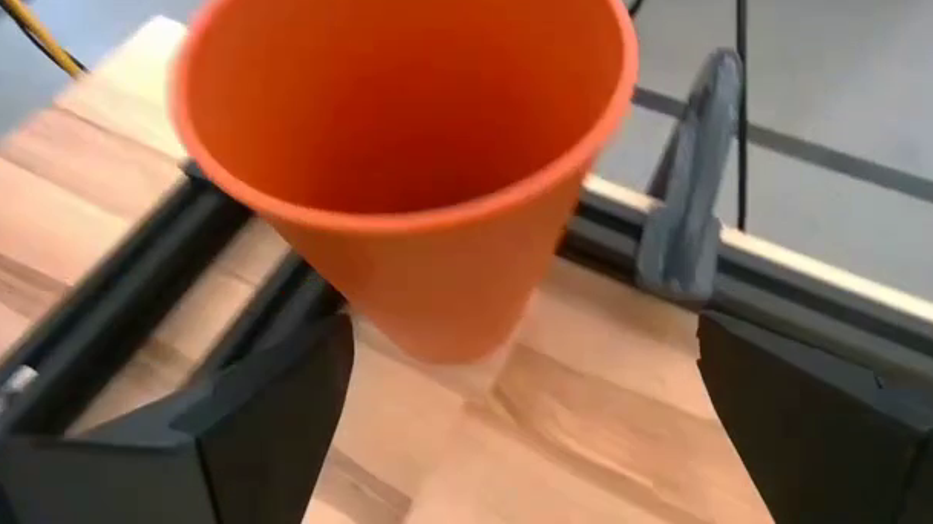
Q1. Side of the orange cup near column 411, row 155 with respect to the end effector: left or right?
A1. left

Q2. Along the line the hand is pointing, how far ahead of the fingertips does the orange cup near column 411, row 155 lie?
A2. 2.2in

Q3. For alignment with the orange cup near column 411, row 155, how much vertical motion in the tool frame does the gripper need?
A3. 1.2in up

